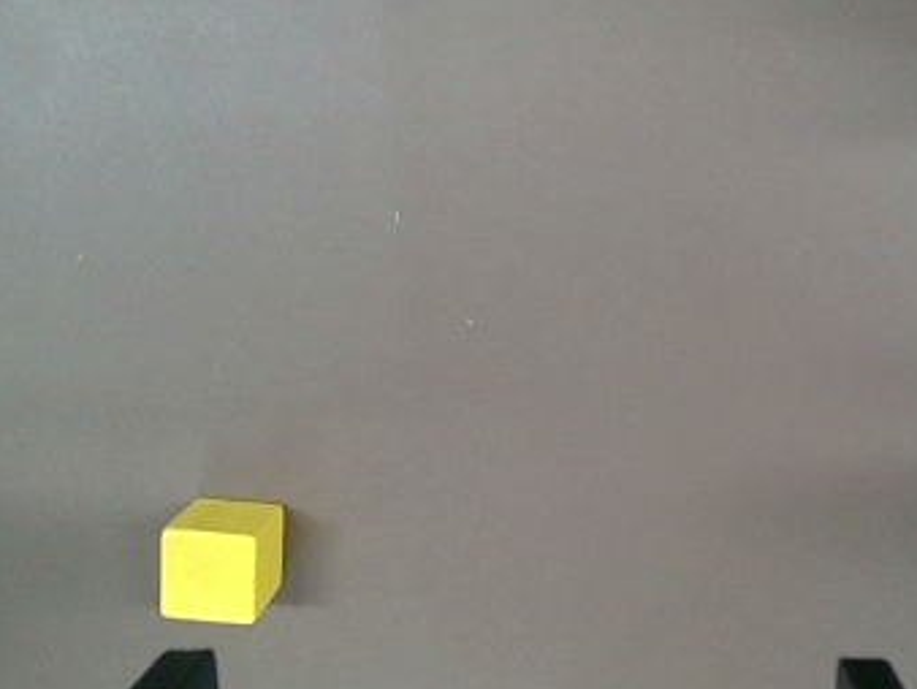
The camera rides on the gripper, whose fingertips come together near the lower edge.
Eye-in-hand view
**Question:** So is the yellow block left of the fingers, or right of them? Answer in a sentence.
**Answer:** I'm going with left.

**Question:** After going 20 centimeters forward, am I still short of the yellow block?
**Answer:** yes

